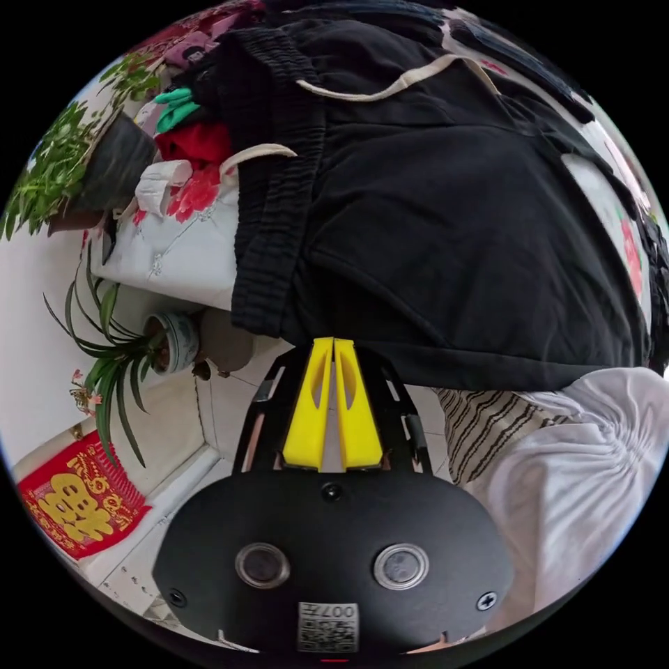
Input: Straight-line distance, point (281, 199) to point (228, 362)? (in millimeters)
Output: 710
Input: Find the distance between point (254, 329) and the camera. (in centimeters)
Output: 14.8
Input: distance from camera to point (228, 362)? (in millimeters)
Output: 694
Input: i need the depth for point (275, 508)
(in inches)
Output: 1.6
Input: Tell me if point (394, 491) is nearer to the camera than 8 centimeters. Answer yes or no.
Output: yes
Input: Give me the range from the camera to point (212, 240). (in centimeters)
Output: 18.0
